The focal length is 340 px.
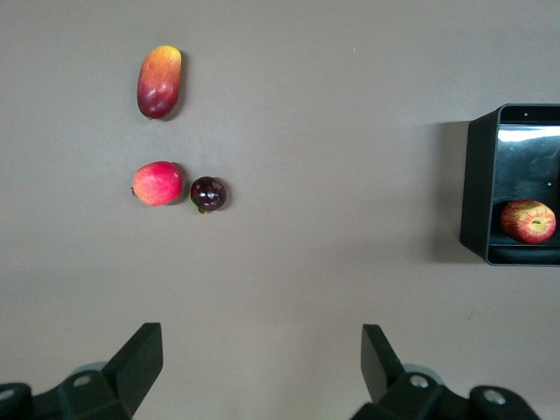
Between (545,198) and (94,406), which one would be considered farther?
(545,198)

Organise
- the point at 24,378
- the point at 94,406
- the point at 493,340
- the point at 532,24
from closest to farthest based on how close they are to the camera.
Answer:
the point at 94,406 < the point at 532,24 < the point at 493,340 < the point at 24,378

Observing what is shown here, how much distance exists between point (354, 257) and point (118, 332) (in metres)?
0.481

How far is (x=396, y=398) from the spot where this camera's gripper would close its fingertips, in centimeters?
8.1

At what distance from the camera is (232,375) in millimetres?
665

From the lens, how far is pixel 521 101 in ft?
1.907

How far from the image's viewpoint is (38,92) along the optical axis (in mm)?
603

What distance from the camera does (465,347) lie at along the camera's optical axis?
641mm

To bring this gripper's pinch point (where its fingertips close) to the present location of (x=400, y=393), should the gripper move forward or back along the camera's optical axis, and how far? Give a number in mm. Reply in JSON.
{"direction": "back", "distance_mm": 65}

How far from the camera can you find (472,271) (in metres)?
0.623

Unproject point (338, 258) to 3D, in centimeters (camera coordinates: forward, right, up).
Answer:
(62.6, 10.2, -8.3)

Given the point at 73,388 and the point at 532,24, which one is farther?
the point at 532,24

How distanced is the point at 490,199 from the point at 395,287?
22.6 cm

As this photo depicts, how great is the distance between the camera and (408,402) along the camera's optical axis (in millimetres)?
94

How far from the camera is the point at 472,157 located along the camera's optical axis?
56.8 cm

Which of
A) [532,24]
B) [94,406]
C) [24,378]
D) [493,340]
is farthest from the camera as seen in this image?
[24,378]

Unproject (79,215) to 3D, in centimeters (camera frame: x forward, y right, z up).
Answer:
(63.1, -38.1, -0.4)

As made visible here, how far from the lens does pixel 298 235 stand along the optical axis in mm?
623

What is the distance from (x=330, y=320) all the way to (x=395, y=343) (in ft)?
0.439

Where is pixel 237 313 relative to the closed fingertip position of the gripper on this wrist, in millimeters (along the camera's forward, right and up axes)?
(483, -76, -128)

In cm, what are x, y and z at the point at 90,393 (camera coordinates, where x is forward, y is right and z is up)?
(9.7, -5.6, -5.2)

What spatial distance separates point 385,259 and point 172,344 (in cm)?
44.0

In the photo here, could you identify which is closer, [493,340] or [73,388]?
[73,388]

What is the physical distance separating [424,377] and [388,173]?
0.533 metres

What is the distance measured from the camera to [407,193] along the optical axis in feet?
1.994

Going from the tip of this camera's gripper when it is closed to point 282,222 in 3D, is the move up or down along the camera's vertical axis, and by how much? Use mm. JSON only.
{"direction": "up", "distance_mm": 46}

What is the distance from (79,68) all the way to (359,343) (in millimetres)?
718
